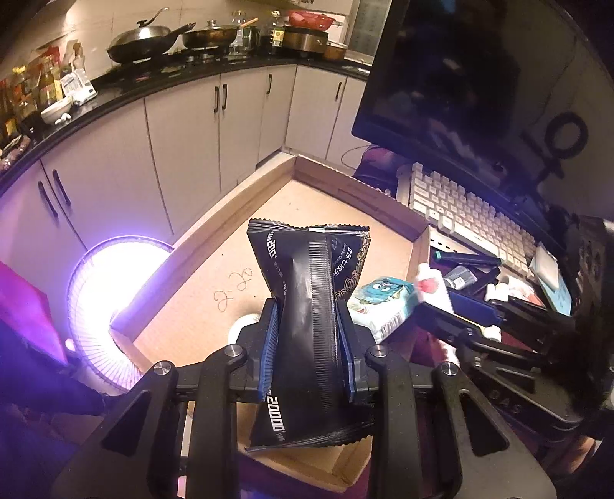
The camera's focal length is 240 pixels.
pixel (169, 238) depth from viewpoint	0.976 m
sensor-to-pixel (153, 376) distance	0.061 m
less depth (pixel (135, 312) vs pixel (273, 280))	pixel (273, 280)
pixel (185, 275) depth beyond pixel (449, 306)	0.045 m
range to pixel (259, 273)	0.218 m
